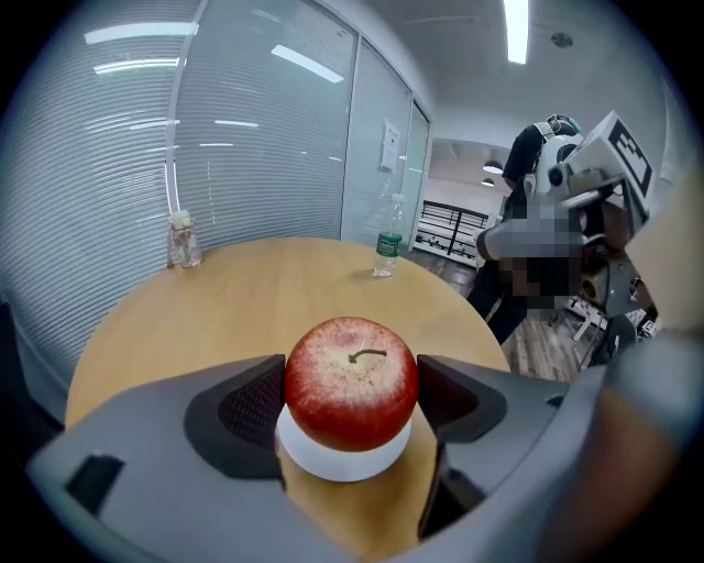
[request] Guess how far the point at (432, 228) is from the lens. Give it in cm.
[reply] Estimated at 323.5 centimetres.
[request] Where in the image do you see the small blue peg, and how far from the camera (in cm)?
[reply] I don't see any small blue peg in this image.
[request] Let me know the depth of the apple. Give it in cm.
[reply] I'd estimate 6.1 centimetres.
